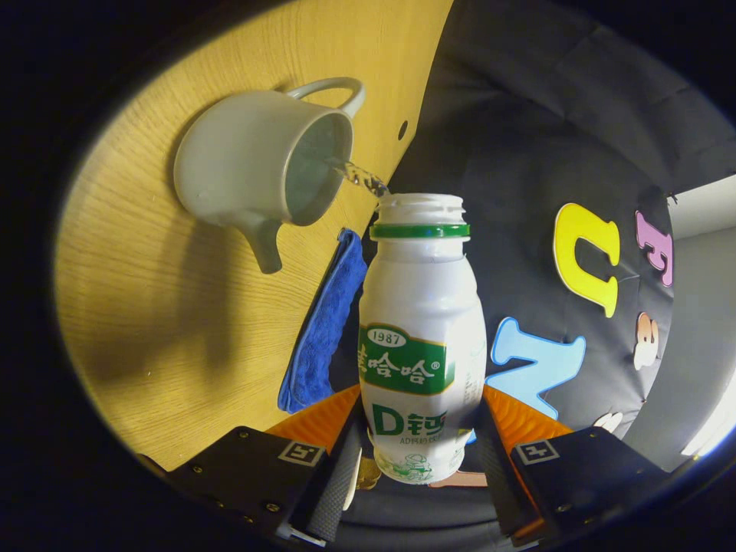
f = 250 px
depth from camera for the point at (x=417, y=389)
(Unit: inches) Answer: About 3.3 inches.
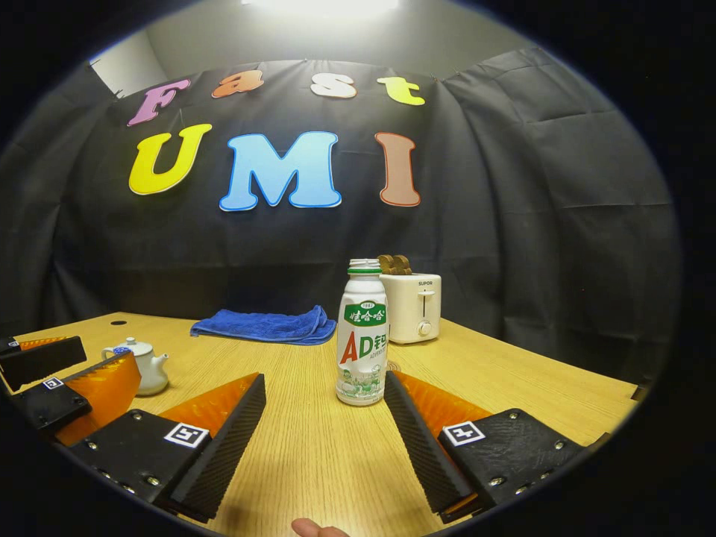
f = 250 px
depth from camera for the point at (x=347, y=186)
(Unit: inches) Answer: About 26.7 inches.
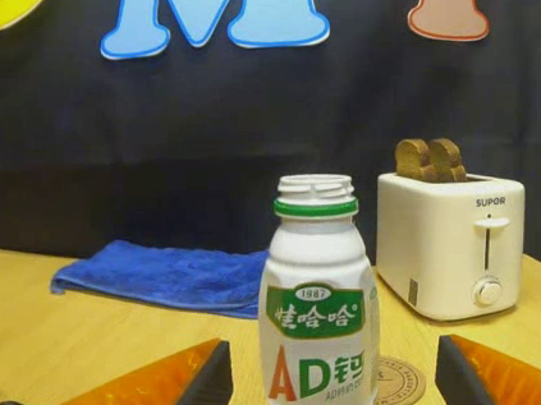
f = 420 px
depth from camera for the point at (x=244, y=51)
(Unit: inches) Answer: About 22.0 inches.
